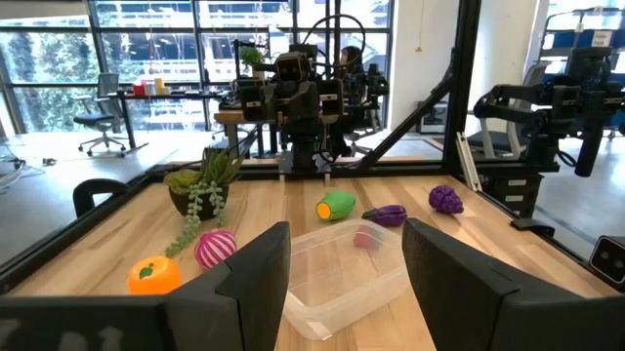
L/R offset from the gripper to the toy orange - Left by 0.182 meters
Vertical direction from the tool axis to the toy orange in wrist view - Down
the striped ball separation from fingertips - 0.328 meters
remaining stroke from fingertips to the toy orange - 0.182 meters
